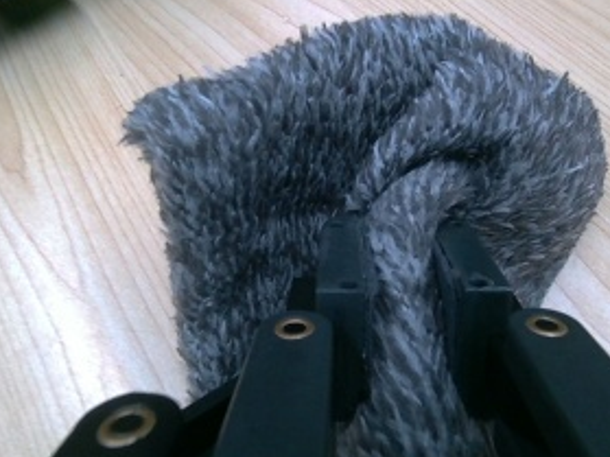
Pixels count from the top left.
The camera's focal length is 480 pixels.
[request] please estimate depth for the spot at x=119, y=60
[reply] 18.9 centimeters
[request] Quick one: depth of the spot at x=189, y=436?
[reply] 6.4 centimeters
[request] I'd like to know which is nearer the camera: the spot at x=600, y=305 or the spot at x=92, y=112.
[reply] the spot at x=600, y=305
